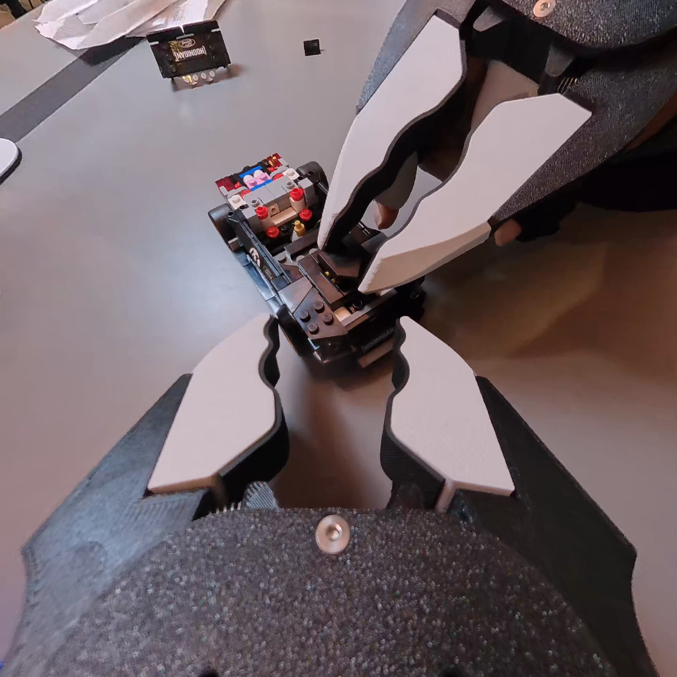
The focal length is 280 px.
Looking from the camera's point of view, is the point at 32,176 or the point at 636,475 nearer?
the point at 636,475

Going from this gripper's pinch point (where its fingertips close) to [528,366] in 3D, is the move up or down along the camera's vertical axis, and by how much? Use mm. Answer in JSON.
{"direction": "down", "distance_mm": 25}

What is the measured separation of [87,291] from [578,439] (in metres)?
0.29

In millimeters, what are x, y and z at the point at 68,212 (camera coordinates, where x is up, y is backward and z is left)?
(95, -214, 204)

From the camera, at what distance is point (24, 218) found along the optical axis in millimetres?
213

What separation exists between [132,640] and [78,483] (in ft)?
0.48

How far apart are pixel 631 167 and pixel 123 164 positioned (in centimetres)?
37.2

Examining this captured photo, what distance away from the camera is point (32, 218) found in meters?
0.21

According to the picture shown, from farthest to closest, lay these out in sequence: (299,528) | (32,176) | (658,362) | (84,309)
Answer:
1. (32,176)
2. (84,309)
3. (658,362)
4. (299,528)

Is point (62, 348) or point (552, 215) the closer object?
point (552, 215)

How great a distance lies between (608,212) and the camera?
194 mm

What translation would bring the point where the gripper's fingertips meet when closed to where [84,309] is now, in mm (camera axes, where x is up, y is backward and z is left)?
(9, -36, 160)

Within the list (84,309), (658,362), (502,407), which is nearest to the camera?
(502,407)

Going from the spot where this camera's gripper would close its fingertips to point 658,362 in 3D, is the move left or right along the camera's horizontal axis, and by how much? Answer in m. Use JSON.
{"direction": "right", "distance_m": 0.172}

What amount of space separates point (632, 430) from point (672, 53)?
0.15 m

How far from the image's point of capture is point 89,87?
282mm

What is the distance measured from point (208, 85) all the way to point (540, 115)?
1.031 ft

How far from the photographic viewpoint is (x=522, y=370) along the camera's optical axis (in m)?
0.15

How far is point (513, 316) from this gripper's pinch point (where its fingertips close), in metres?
0.11

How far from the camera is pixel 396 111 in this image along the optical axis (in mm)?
112

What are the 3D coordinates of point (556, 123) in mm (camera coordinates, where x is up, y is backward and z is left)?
(70, -92, -71)

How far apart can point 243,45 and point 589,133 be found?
1.226 ft

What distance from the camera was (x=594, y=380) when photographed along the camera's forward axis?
150 mm

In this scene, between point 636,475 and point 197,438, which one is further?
point 636,475

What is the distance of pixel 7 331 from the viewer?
175 millimetres

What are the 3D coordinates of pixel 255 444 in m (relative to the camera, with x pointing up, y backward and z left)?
(-0.025, -0.068, 0.020)

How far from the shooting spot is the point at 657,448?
13.5 cm
